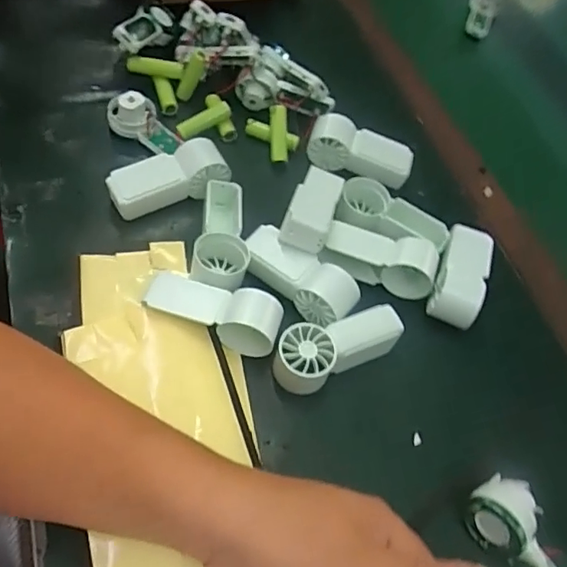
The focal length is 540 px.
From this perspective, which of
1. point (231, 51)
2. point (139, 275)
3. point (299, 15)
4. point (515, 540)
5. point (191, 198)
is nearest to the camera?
point (515, 540)

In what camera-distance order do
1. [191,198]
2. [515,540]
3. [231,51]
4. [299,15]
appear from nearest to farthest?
[515,540], [191,198], [231,51], [299,15]

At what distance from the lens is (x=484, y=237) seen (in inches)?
17.72

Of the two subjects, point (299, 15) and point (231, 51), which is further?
point (299, 15)

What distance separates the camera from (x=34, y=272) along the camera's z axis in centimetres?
39.8

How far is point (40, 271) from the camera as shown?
0.399m

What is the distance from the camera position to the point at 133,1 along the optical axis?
56.6cm

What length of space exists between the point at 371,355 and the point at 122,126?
286 mm

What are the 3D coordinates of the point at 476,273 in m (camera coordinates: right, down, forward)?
(0.151, -0.007, 0.419)

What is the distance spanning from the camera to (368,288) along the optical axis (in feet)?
1.415

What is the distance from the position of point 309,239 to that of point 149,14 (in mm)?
288

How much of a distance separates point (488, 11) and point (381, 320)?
0.542 meters

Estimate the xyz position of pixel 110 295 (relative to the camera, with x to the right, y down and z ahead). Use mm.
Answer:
(-122, 8, 381)

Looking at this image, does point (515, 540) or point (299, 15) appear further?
point (299, 15)

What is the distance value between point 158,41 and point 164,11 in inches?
1.17

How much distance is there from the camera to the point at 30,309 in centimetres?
38.0

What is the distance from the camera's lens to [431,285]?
0.421m

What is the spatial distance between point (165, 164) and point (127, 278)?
0.099m

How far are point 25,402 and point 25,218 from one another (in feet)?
0.619

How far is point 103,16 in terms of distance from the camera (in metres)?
0.574

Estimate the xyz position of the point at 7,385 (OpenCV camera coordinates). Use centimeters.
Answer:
(-14.2, 5.2, 27.7)

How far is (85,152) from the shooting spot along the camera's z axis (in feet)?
1.514
